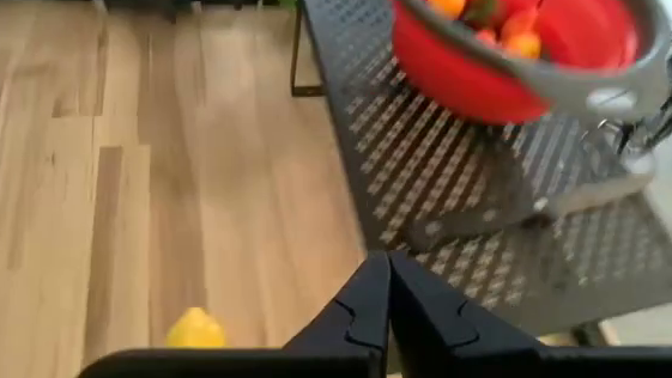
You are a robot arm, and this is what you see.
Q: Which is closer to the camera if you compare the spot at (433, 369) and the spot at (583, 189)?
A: spot at (433, 369)
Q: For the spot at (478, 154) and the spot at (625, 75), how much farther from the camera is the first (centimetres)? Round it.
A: 6
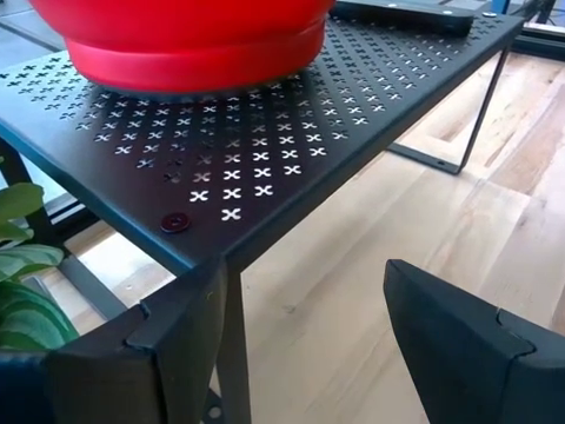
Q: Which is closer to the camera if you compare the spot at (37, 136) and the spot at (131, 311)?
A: spot at (131, 311)
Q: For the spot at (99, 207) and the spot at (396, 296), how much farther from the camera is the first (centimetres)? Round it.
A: 4
